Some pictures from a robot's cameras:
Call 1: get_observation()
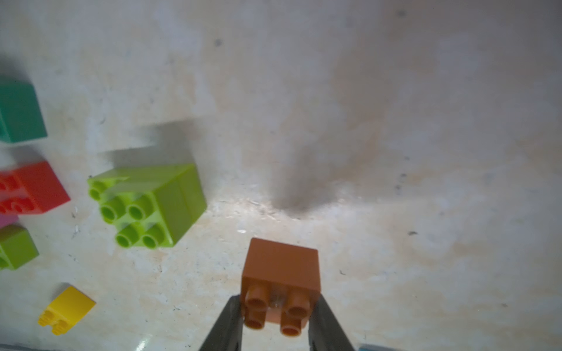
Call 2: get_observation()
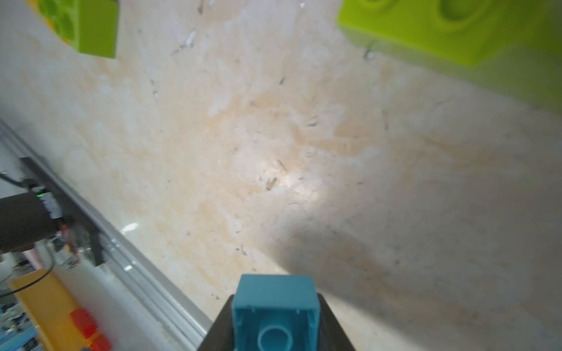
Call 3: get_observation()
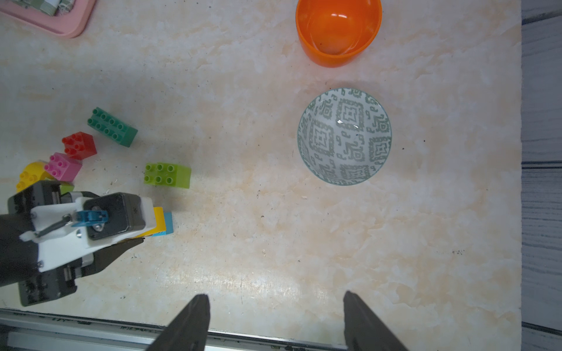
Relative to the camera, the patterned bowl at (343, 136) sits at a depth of 281 mm.
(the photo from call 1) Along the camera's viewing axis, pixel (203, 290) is 182 mm out.
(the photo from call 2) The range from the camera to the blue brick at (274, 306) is 69 mm.
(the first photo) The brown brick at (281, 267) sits 84 mm from the camera.
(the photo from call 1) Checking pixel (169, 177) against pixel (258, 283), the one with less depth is pixel (258, 283).
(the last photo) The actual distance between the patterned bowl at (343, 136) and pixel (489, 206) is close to 226 mm.
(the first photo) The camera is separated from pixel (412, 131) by 95 mm.
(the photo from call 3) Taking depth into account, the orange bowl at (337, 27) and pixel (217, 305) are 423 mm apart.
